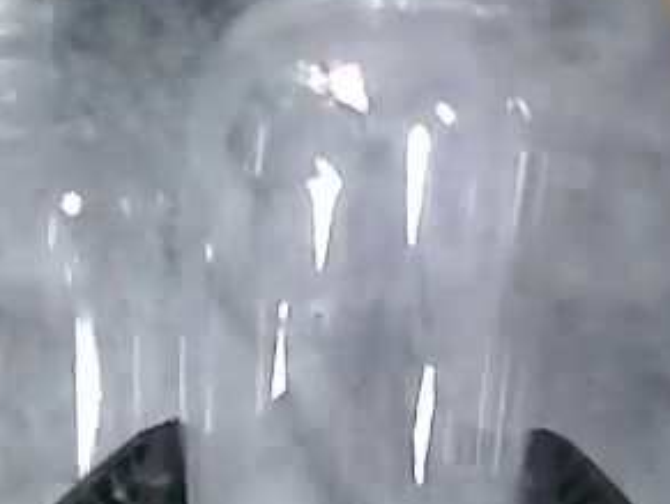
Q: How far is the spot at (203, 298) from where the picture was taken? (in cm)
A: 15.4 cm from the camera.
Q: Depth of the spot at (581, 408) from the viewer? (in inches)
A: 6.8 in from the camera.
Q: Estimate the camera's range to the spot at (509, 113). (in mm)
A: Depth: 162 mm.
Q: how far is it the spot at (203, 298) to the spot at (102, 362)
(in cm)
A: approx 2.4 cm
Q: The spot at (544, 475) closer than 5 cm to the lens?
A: No
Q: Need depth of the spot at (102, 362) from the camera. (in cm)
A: Roughly 16.6 cm.
